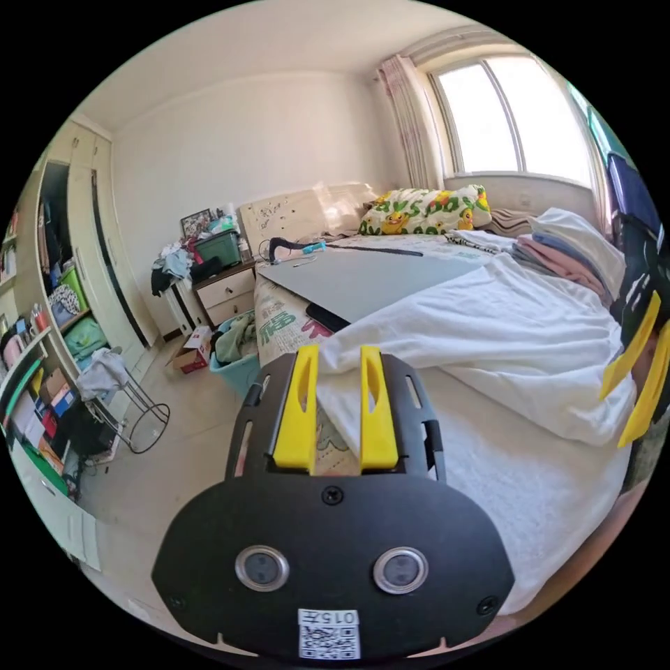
Q1. In this image, which is closer: the surface at (405, 241) or the surface at (204, 188)?
A1. The surface at (405, 241)

Q2. Please identify which of the surface at (310, 220) and the surface at (194, 385) is nearest the camera.
A2. The surface at (194, 385)

Q3. What distance separates the surface at (174, 241) from the camera in feet?
A3. 5.3 ft

